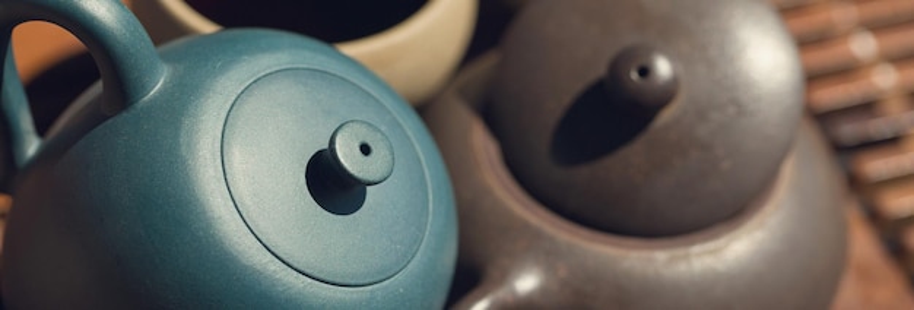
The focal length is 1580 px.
distance camera the teal teapot lid seen at (x=326, y=176)
[centimeters] Answer in JSON.
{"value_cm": 32.8}
distance camera the teapot lid knob seen at (x=641, y=79)
[centimeters] Answer in JSON.
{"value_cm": 36.2}
distance camera the point at (x=793, y=222)
[centimeters] Answer in JSON.
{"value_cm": 39.7}
distance camera the point at (x=216, y=243)
[centimeters] Answer in JSON.
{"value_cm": 32.4}
